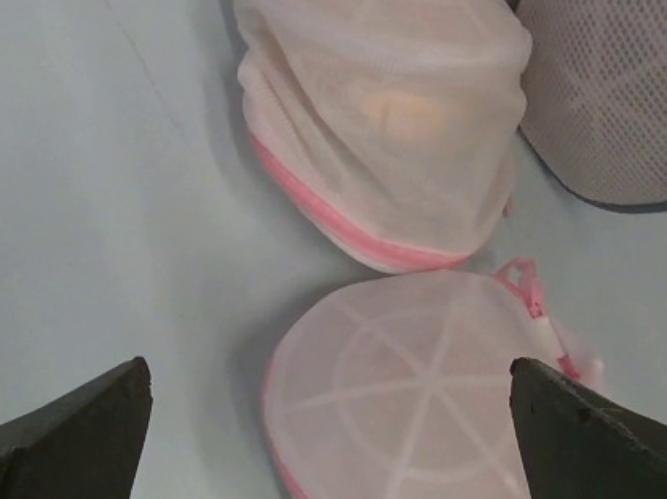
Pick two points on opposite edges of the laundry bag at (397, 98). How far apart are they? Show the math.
Actual size ≈ 15.5 cm
Endpoints: (244, 98), (524, 98)
Size in pixels = 524 - 244 = 280 px
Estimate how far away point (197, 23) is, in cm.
34.5
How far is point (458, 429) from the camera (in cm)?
28.5
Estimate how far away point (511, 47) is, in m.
0.32
